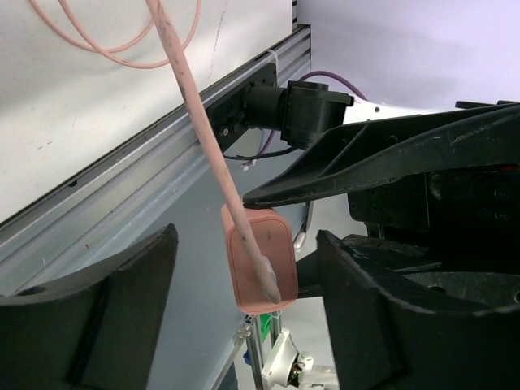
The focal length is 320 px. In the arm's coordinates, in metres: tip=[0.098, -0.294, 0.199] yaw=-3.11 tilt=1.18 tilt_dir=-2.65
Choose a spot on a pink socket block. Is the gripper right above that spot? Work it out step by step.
Pink socket block: at (271, 229)
Where the gripper would land: (7, 168)
Offset right in the image ≈ -0.008 m (as if seen from straight overhead; perspective puts the point's pixel right of the landing spot)
Offset up in the image ≈ 0.012 m (as if seen from straight overhead; perspective puts the point's pixel below the landing spot)
Image right, in the arm's axes = (cos(yaw), sin(yaw)) = (cos(-3.11), sin(-3.11)) = (-1.000, -0.032)
Image up, in the arm's axes = (-sin(yaw), cos(yaw)) = (0.032, -1.000)
Move = offset right * image right + offset up * image up = -0.008 * (-1.000, -0.032) + 0.012 * (0.032, -1.000) = (0.008, -0.012) m
Goal = tip + move = (0.098, -0.294) + (0.008, -0.012) = (0.106, -0.306) m
Length of the move = sqrt(0.008^2 + (-0.012)^2) = 0.014 m
Lined up (within 0.02 m)? 0.014 < 0.02, so yes
